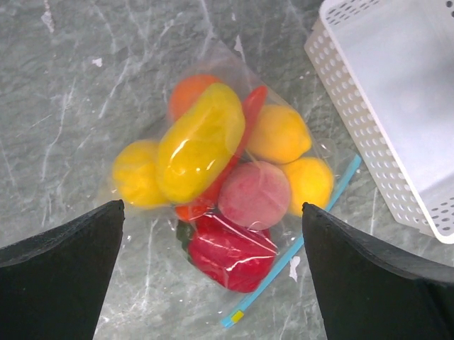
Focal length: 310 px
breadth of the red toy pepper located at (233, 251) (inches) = 3.6
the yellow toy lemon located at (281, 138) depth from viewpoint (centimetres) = 33.2
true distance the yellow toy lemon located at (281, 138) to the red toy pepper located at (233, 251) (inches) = 5.1
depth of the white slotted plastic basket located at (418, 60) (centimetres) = 41.4
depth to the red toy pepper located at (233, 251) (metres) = 0.318
